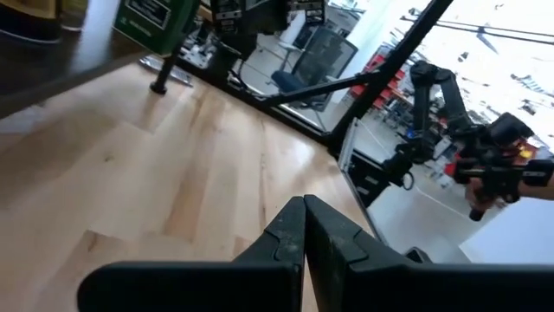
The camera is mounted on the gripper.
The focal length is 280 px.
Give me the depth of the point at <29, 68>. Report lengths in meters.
0.173 meters

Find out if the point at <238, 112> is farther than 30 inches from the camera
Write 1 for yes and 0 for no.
0

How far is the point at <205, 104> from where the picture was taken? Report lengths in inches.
22.2 inches

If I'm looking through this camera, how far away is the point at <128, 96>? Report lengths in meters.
0.428 meters

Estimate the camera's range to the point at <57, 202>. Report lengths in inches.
9.2 inches

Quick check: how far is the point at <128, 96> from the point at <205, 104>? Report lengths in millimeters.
161 millimeters

